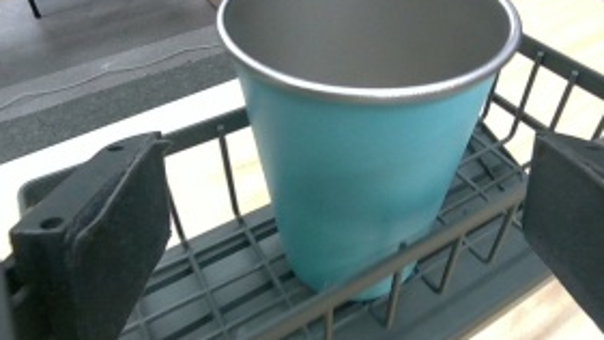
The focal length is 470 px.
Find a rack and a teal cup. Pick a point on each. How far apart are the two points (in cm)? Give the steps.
Rack: at (228, 321), depth ≈ 20.1 cm
Teal cup: at (370, 37), depth ≈ 18.2 cm
Difference in the image plane ≈ 13.3 cm
Depth difference = 20.1 - 18.2 = 1.9 cm
Total distance = √(difference in the image plane² + depth difference²) = √(13.3² + 1.9²) = 13.4 cm
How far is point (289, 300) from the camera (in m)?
0.21
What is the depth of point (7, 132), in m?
1.35
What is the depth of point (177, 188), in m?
0.30
